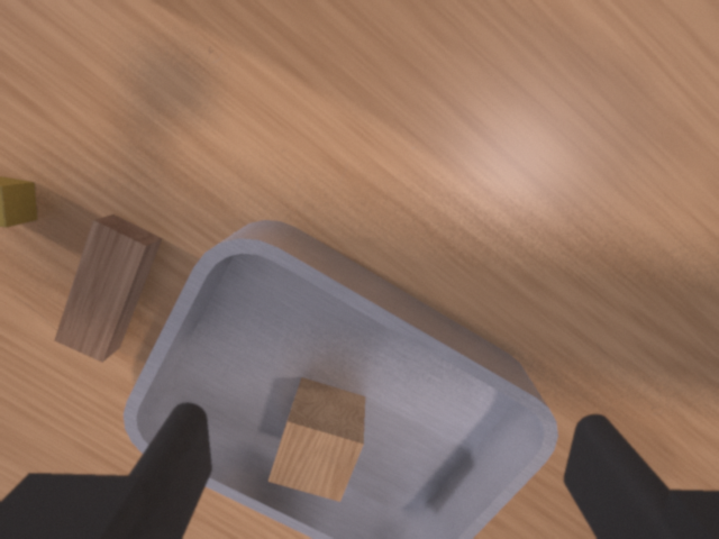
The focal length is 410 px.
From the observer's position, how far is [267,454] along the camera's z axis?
278 mm

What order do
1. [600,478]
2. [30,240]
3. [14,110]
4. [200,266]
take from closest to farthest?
[600,478] < [200,266] < [14,110] < [30,240]

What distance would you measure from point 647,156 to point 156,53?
0.875 ft

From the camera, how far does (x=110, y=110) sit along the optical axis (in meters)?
0.223

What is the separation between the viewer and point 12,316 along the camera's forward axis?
0.867ft

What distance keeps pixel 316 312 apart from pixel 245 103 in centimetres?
12.5

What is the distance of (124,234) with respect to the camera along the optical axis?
0.743ft

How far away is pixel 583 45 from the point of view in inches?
8.06

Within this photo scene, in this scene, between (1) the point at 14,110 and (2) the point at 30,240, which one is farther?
(2) the point at 30,240

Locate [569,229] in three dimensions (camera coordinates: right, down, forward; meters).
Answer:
(0.120, -0.023, 0.233)

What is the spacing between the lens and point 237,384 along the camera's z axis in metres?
0.270

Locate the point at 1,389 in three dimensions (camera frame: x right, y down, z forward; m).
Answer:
(-0.248, 0.083, 0.282)

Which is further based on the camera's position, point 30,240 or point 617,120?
point 30,240

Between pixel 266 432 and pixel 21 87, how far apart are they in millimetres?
250

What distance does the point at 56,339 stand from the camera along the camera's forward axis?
24.8 cm

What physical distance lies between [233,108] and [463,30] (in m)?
0.126

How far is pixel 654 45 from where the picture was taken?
0.204 m
